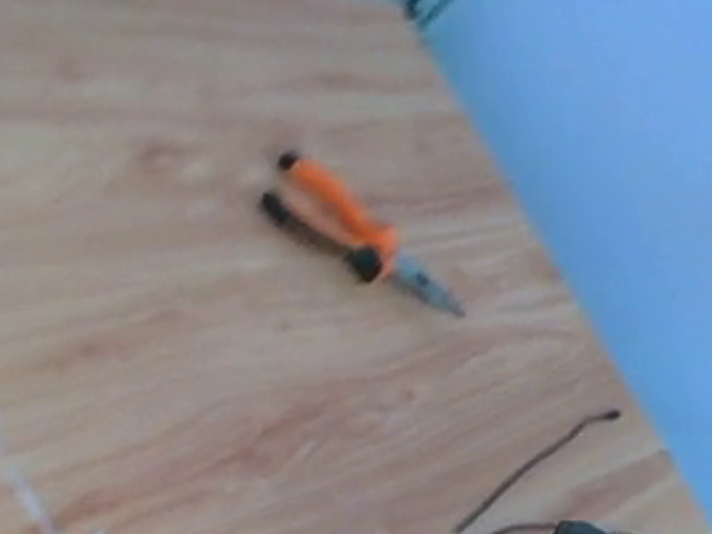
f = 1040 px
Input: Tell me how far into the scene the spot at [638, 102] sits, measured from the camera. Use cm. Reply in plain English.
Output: The camera is separated from the spot at [638, 102] by 88.8 cm.
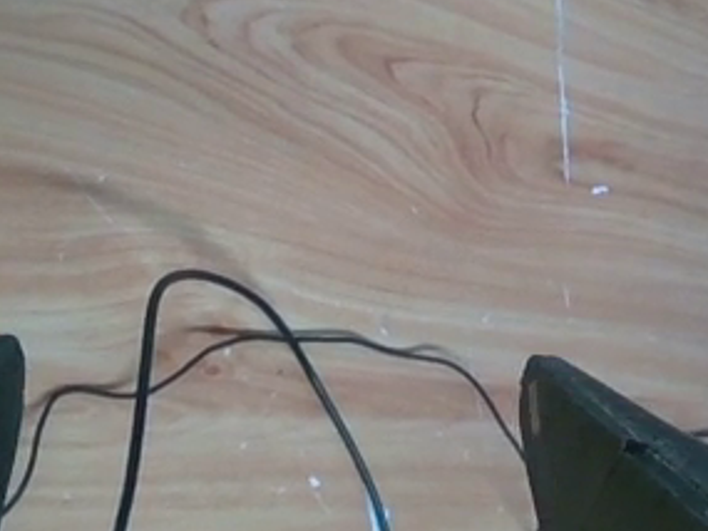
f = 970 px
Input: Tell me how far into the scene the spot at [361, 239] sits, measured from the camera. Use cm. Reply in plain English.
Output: The camera is separated from the spot at [361, 239] by 31.8 cm.
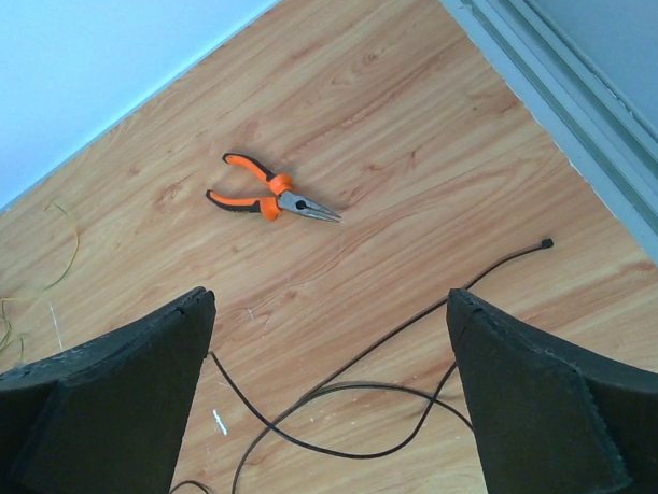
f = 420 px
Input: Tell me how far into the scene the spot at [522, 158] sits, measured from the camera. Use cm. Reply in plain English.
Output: The camera is separated from the spot at [522, 158] by 34.4 cm.
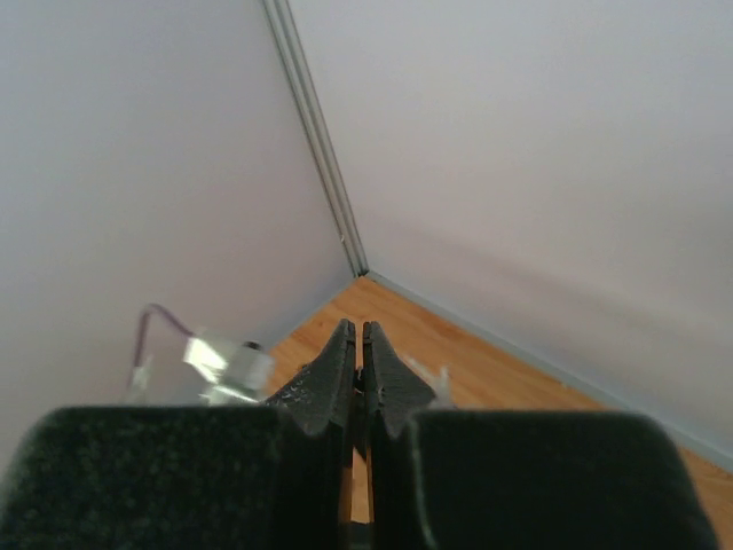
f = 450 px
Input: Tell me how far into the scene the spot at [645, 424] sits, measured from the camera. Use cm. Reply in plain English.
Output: The camera is separated from the spot at [645, 424] by 3.4 cm.
